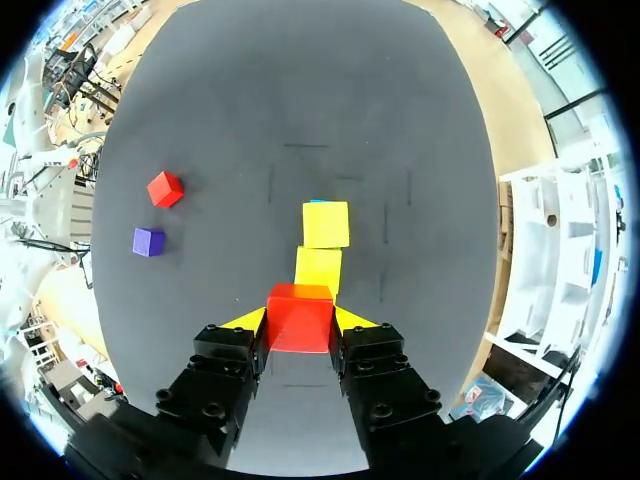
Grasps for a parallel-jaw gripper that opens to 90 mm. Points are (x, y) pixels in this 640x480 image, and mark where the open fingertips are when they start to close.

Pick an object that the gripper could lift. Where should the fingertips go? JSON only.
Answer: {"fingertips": [[151, 215], [156, 267]]}

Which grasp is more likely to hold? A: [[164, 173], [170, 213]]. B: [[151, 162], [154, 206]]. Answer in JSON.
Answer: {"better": "A", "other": "slips"}

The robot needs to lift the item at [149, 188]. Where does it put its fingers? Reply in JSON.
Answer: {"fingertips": [[168, 167], [176, 213]]}

